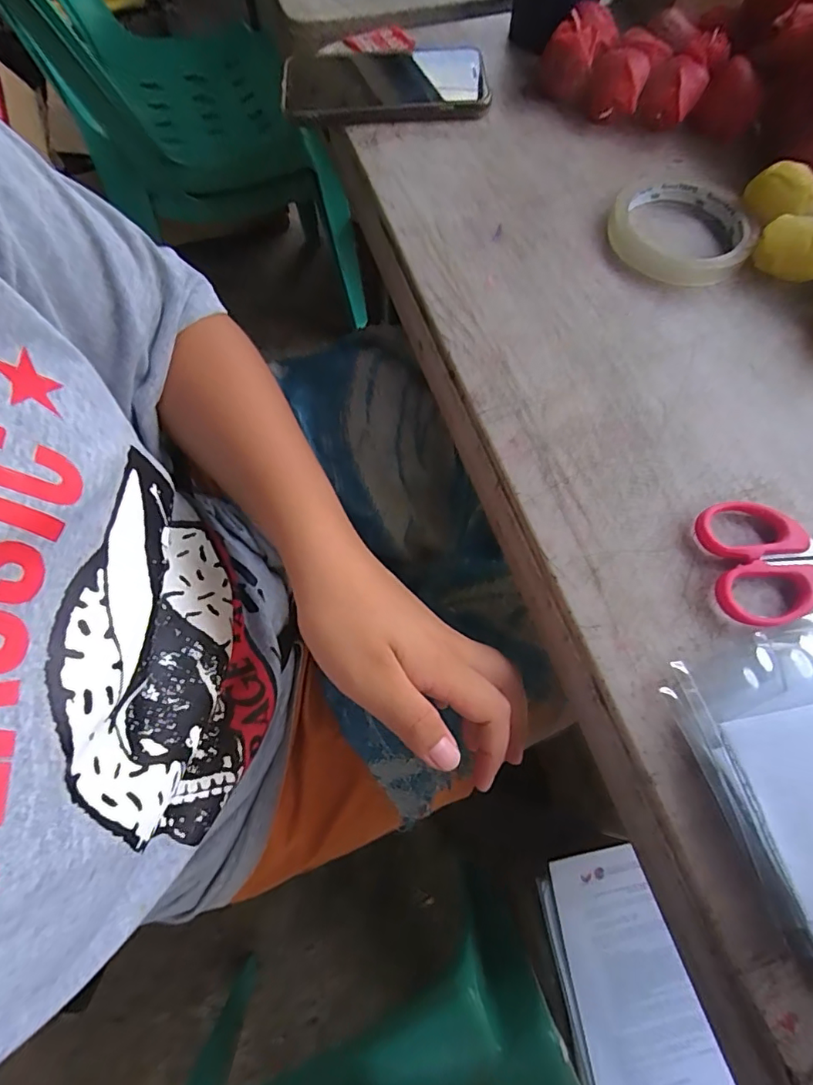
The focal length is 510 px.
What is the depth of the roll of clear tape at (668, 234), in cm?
34.0
